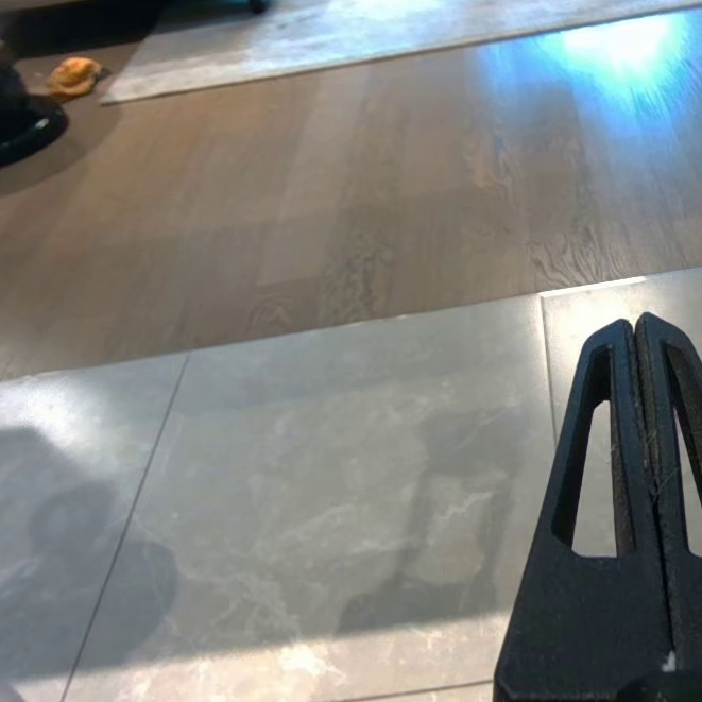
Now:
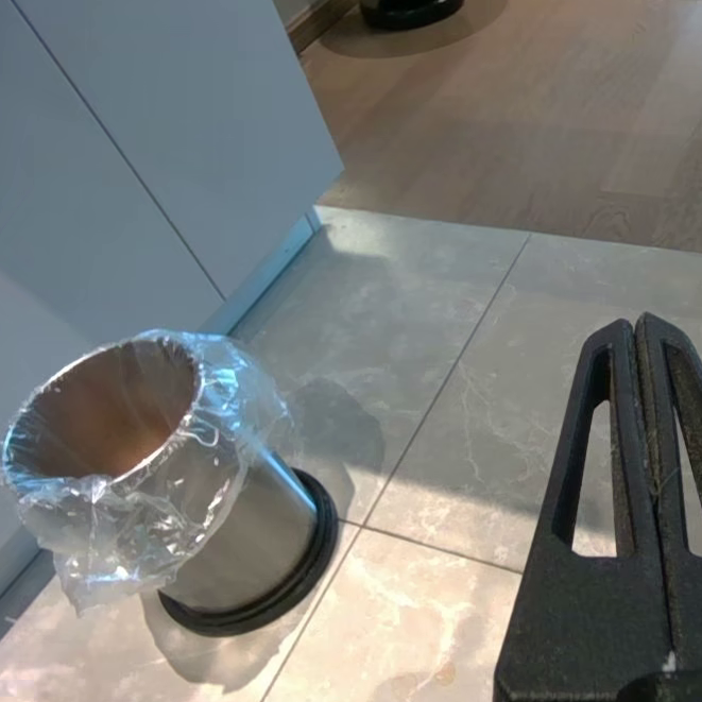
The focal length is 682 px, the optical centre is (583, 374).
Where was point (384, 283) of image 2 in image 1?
[27, 455]
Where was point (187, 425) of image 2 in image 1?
out of view
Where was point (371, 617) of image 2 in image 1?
out of view
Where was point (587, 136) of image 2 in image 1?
[232, 234]
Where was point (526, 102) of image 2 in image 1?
[160, 214]
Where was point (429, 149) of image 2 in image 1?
[56, 292]
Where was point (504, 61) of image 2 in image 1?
[128, 176]
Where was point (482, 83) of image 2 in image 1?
[107, 205]
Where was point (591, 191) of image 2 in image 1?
[245, 290]
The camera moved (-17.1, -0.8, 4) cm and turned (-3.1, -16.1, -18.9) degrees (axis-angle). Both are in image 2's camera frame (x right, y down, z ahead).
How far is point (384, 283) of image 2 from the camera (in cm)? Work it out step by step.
Match in image 1: (27, 455)
Lens distortion: too large to triangulate
Depth by eye ≈ 112.7 cm
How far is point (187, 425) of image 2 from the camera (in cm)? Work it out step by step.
Match in image 1: out of view, so can't triangulate
Depth by eye ≈ 61.3 cm
